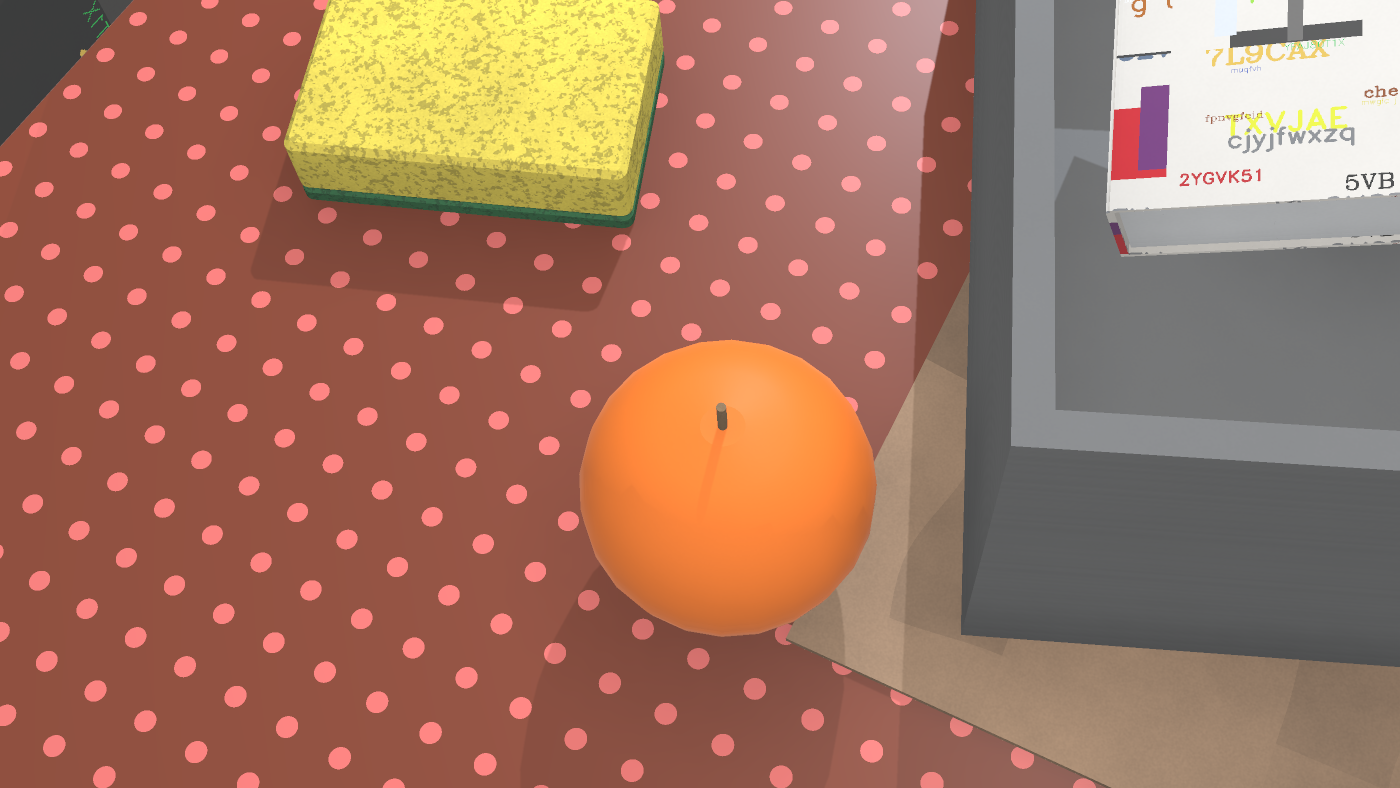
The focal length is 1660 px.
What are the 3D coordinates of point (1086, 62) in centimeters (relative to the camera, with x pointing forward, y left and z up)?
(54.9, -12.8, 10.9)

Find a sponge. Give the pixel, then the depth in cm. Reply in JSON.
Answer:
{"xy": [481, 107], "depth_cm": 52.2}

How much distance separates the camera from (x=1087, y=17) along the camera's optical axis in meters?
0.558

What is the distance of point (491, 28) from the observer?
0.536 meters

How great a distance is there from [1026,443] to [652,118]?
9.18 inches

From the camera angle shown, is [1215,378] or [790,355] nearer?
[790,355]

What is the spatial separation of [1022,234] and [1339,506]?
0.302ft

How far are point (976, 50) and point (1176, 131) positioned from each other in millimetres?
160

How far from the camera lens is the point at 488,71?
1.733ft

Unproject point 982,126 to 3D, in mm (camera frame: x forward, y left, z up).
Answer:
(501, -85, 80)

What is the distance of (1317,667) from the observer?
0.454 meters

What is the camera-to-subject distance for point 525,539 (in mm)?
485

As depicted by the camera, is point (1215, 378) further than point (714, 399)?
Yes

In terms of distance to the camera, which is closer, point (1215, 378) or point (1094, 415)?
point (1094, 415)

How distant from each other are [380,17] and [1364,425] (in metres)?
0.330

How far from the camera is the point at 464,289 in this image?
526 millimetres

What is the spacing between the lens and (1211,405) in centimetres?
48.9

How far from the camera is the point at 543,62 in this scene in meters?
0.529
